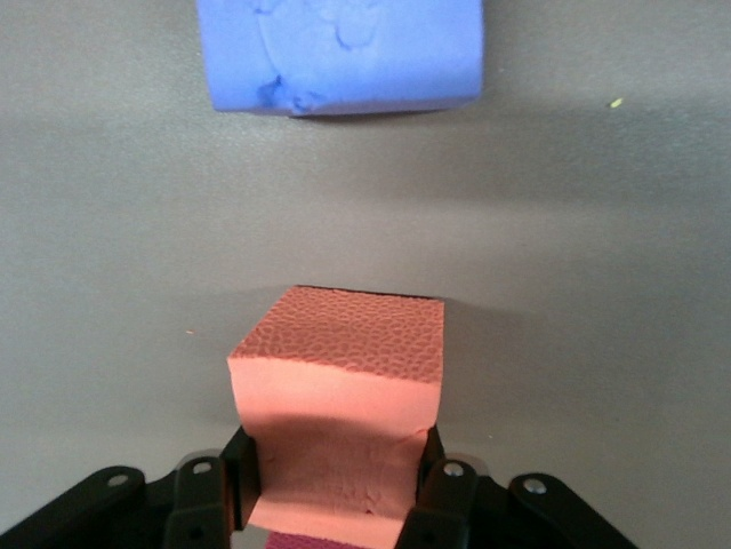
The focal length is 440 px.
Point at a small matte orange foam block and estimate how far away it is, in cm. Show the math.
Location: (336, 374)
Endpoints: (236, 407), (432, 426)
Size in the image = √((432 − 236)² + (426 − 407)²) = 197 px
Real size ≈ 5.6 cm
Depth = focal length × real size ÷ size in the image = 440 × 5.6 ÷ 197 = 12.5 cm
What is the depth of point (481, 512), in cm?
10.5
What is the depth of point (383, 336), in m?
0.137
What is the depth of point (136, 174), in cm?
16.6
